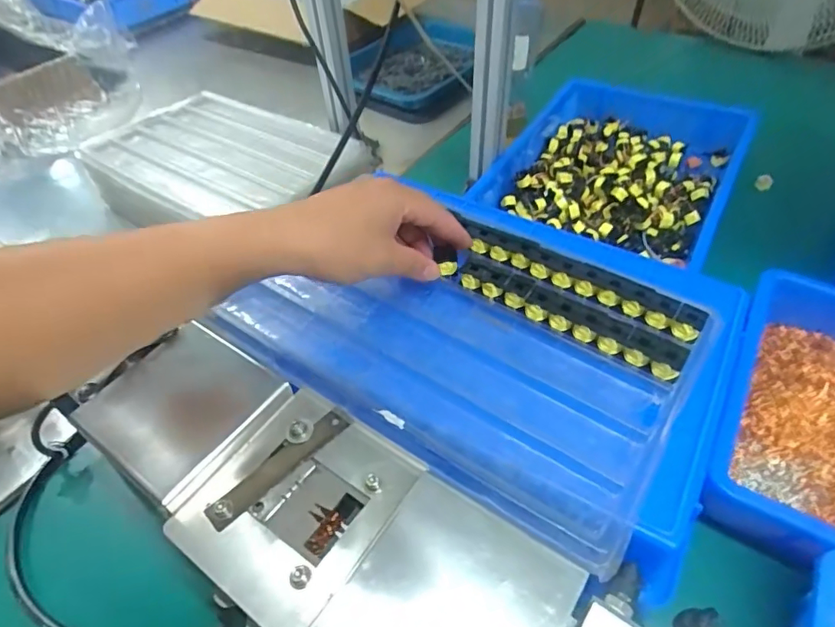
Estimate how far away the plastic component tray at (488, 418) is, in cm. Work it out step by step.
Edges: (221, 304), (625, 555)
Actual size: about 32.8 cm
Size in pixels = sqrt((625 - 221)^2 + (555 - 304)^2) = 476 px
Focal length: about 520 px
Distance = focal length * actual size / size in pixels = 520 * 32.8 / 476 = 35.8 cm
